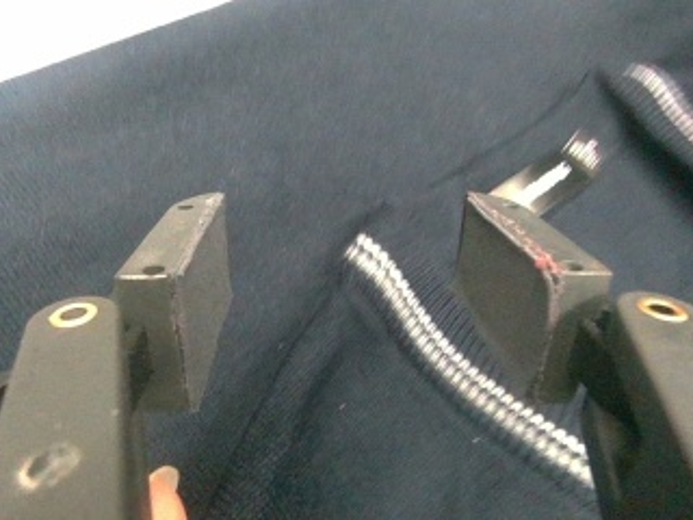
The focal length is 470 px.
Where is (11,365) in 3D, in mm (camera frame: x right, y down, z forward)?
(-86, 27, 116)

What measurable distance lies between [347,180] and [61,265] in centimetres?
9.4

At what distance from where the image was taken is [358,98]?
0.590 ft

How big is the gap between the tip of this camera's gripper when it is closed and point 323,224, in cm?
4.9

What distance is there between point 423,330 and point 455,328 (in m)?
0.01

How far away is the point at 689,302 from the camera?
6.92 inches

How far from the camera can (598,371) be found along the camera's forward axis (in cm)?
7.8

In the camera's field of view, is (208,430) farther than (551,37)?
No

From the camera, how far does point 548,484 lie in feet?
0.44

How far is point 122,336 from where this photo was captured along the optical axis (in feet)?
0.23

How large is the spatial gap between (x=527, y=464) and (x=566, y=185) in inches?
4.16

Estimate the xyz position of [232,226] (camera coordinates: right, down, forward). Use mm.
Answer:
(-36, -11, 147)

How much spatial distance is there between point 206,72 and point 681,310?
0.15 metres

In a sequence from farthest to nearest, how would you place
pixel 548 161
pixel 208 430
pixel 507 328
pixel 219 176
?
pixel 548 161
pixel 219 176
pixel 208 430
pixel 507 328

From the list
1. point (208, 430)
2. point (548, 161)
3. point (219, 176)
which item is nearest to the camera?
point (208, 430)

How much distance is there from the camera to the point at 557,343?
83 mm

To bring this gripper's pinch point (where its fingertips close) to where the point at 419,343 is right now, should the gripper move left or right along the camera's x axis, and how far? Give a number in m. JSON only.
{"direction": "right", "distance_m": 0.023}

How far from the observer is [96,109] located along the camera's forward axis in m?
0.15

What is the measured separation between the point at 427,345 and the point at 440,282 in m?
0.02

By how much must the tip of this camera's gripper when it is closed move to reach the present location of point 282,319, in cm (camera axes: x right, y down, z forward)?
(-1.8, 2.2, 3.2)

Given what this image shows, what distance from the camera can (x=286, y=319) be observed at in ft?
0.46

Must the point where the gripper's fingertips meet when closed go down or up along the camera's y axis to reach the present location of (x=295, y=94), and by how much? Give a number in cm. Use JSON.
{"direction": "up", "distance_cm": 5.7}

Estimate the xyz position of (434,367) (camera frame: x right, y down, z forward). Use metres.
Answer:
(0.026, 0.032, 0.143)

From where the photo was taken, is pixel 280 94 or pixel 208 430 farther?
pixel 280 94

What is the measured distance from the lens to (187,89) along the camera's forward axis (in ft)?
0.52

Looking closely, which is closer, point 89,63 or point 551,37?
point 89,63

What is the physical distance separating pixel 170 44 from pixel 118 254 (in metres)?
0.08
